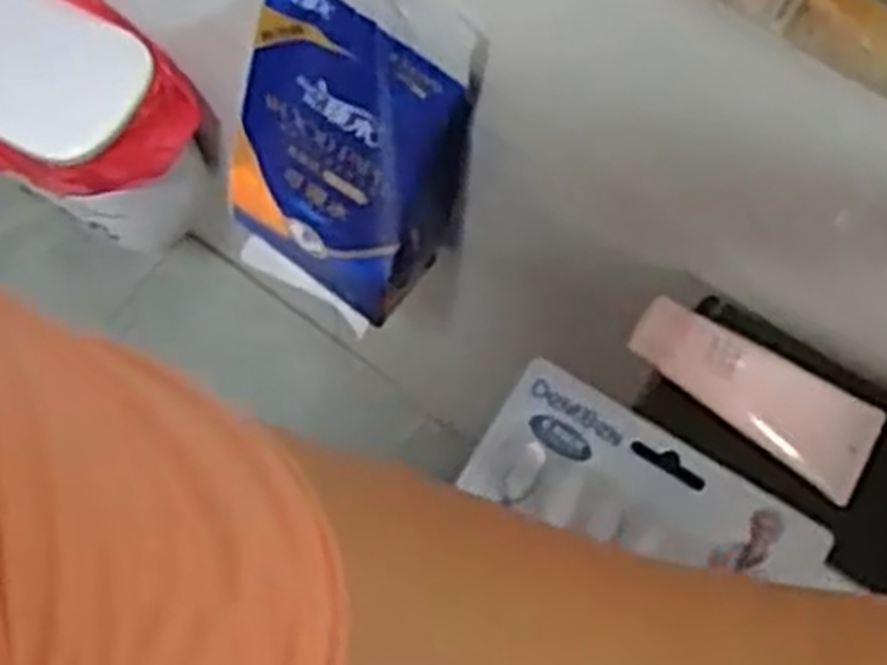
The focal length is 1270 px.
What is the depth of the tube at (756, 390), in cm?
74.1
